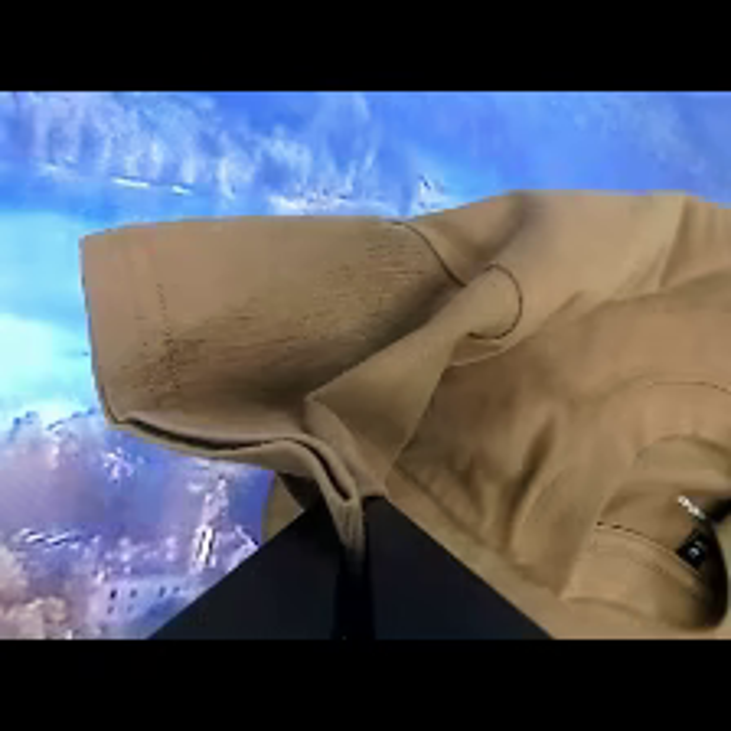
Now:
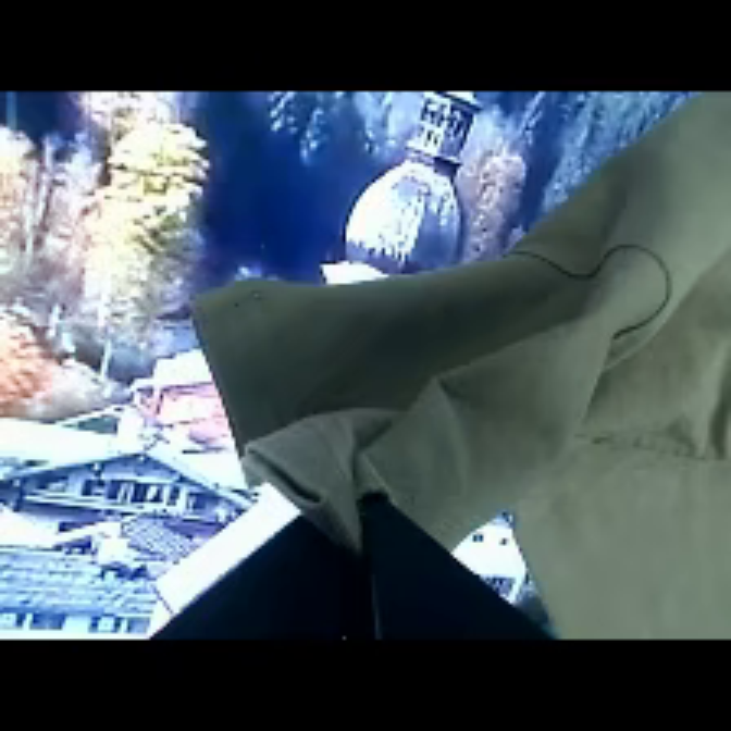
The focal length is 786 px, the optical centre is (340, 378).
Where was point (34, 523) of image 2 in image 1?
out of view
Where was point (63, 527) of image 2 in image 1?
out of view
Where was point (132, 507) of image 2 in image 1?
out of view
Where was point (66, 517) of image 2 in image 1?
out of view
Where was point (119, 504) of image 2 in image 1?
out of view
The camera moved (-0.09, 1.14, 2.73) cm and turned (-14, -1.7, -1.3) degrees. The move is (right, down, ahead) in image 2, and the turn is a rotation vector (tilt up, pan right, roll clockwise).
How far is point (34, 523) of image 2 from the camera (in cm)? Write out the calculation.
Same point in image 1: out of view, so can't triangulate
Estimated depth ≈ 25.6 cm
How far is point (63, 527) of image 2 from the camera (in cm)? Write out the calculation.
Same point in image 1: out of view, so can't triangulate
Estimated depth ≈ 26.0 cm
